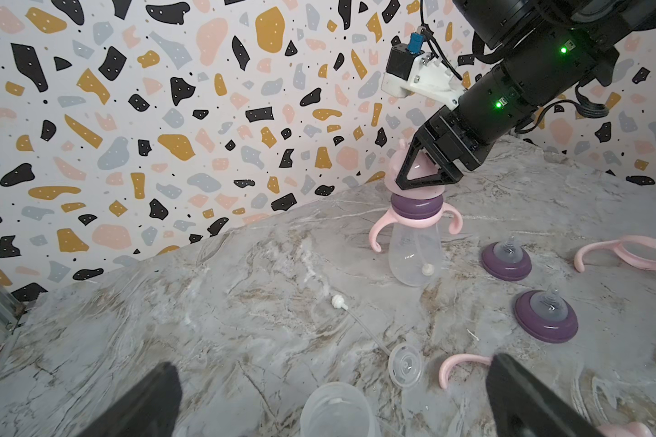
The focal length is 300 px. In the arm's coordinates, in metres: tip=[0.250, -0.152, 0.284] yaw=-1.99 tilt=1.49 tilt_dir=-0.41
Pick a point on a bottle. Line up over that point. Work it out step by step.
Bottle: pixel (414, 255)
Going straight down, the gripper lands: below the picture
Error right in the picture ≈ 0.111 m
Error up in the picture ≈ 0.309 m
Picture right, in the arm's axes = (cos(yaw), sin(yaw)) = (cos(-1.99), sin(-1.99)) = (-0.407, -0.913)
Picture up, in the arm's axes = (-sin(yaw), cos(yaw)) = (0.913, -0.407)
Move = error right * picture right + error up * picture up = 0.111 * (-0.407, -0.913) + 0.309 * (0.913, -0.407) = (0.237, -0.227) m
New position = tip + move = (0.250, -0.152) + (0.237, -0.227) = (0.487, -0.379) m
Length of the move = sqrt(0.237^2 + (-0.227)^2) = 0.328 m
Lined up before moving (within 0.02 m)? 0.328 >= 0.02, so no
